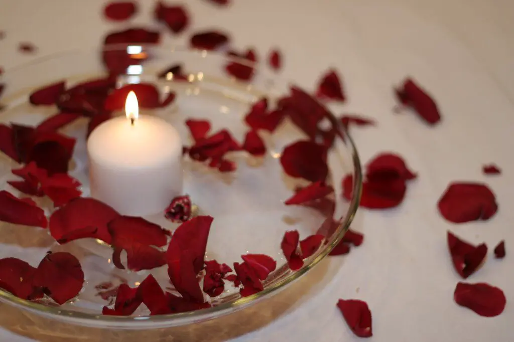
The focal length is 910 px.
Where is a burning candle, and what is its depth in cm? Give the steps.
Pixel: (135, 162)
Edges: (128, 93), (143, 214)
Apparent size = √((143 − 128)² + (214 − 93)²) = 122 px
True size ≈ 7.2 cm
Distance = focal length × true size ÷ apparent size = 910 × 7.2 ÷ 122 = 53.7 cm
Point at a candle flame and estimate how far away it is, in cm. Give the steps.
Pixel: (131, 107)
Edges: (131, 91), (132, 121)
Apparent size = √((132 − 131)² + (121 − 91)²) = 30 px
True size ≈ 1.7 cm
Distance = focal length × true size ÷ apparent size = 910 × 1.7 ÷ 30 = 51.6 cm
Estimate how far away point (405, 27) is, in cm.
74.0
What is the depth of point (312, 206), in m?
0.558
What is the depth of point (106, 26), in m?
0.698
